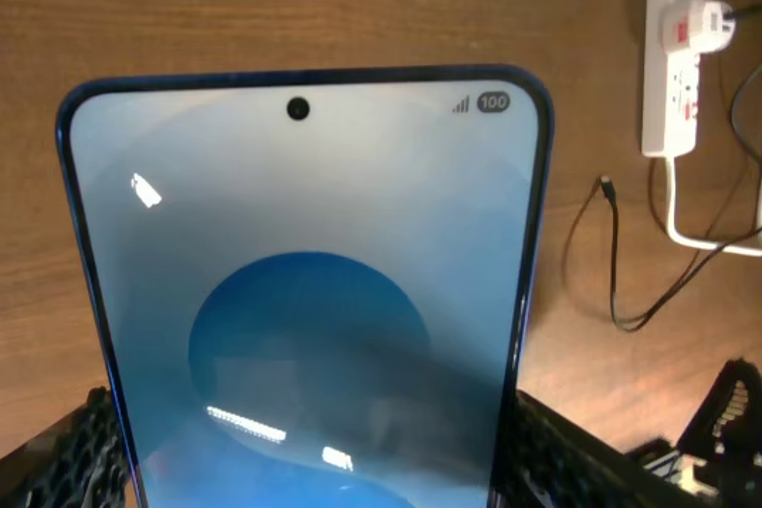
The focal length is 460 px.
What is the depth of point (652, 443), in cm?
59.5
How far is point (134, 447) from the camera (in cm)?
9.1
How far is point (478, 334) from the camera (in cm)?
8.1
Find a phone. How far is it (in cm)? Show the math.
Pixel: (305, 203)
Opposite edges: (88, 285), (529, 285)
Span in the image = 529 - 88 = 441 px
Actual span ≈ 7.6 cm
Distance from the camera = focal length * actual span / span in the image = 460 * 7.6 / 441 = 7.9 cm
